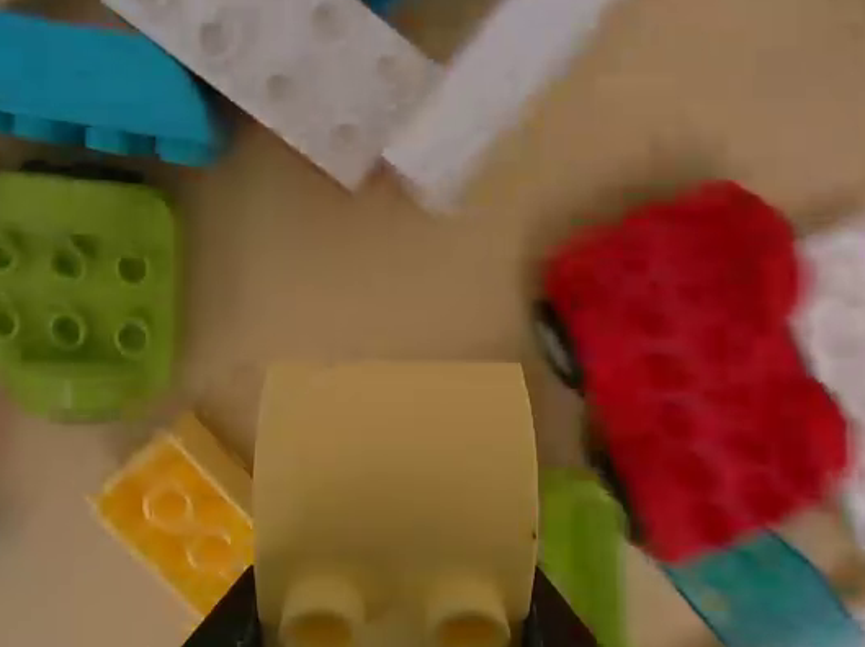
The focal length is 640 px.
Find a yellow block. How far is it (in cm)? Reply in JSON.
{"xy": [394, 463], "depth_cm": 7.5}
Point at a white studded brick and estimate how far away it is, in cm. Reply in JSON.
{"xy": [282, 61], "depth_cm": 12.4}
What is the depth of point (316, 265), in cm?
16.7
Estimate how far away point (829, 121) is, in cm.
15.7
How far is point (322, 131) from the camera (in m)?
0.13
